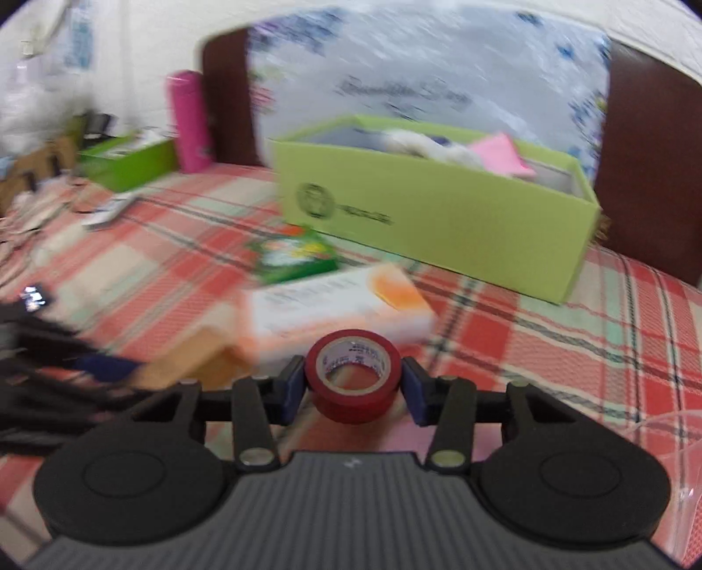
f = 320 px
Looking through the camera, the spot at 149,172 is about 49.4 cm away.
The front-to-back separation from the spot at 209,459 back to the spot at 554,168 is 23.5 cm.
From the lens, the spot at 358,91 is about 36.3 cm away.
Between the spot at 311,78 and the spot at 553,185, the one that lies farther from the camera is the spot at 311,78.
